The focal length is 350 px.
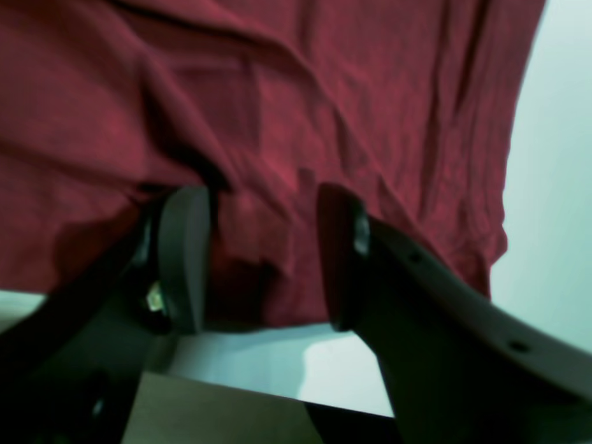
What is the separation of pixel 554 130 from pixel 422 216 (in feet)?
0.339

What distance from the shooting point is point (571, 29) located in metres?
0.184

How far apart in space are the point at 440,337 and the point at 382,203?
80 millimetres

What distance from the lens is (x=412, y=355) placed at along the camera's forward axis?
0.073 meters

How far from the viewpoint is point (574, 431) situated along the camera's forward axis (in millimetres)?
44

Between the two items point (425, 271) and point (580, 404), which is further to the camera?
point (425, 271)

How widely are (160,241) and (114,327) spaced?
0.84 inches

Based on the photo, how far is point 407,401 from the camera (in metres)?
0.076

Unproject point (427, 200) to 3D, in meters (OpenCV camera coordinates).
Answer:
(0.052, -0.008, 0.148)

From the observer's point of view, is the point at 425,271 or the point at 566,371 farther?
the point at 425,271

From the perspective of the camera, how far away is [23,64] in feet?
0.301

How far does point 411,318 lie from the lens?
72 mm

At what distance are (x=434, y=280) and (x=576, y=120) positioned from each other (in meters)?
0.188

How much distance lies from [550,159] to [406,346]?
0.573 feet

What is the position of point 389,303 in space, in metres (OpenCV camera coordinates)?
(0.020, 0.018, 0.079)

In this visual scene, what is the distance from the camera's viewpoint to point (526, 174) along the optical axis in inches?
7.51

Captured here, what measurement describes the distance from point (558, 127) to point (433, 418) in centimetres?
18.7

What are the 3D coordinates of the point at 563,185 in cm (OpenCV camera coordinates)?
(14.5, -2.0, 20.7)

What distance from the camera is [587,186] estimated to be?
0.711ft

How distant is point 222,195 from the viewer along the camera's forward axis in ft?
0.374
